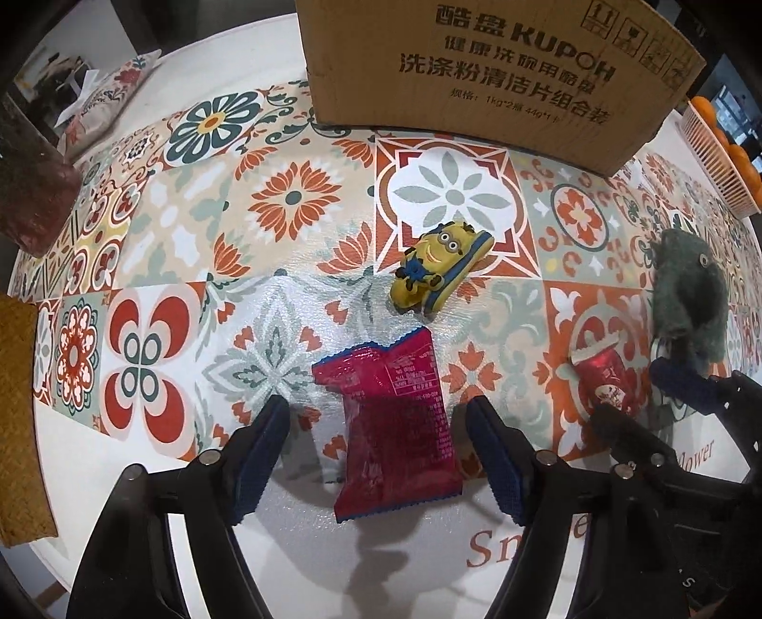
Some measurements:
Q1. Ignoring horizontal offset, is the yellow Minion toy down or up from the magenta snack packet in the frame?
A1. up

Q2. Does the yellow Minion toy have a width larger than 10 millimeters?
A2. yes

